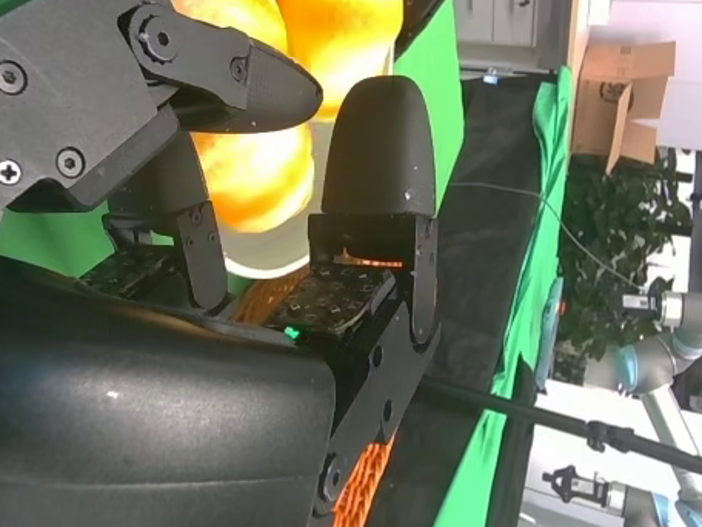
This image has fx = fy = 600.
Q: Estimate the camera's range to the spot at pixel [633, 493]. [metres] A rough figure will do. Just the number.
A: 1.4
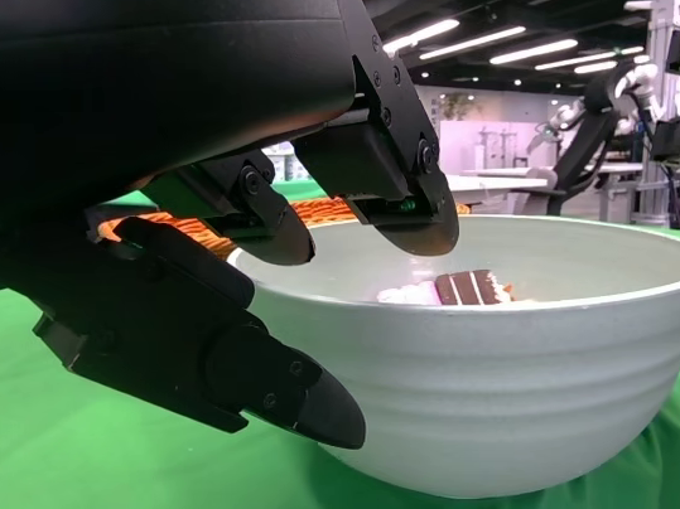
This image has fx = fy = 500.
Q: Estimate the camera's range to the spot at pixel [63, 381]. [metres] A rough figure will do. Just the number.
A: 0.3
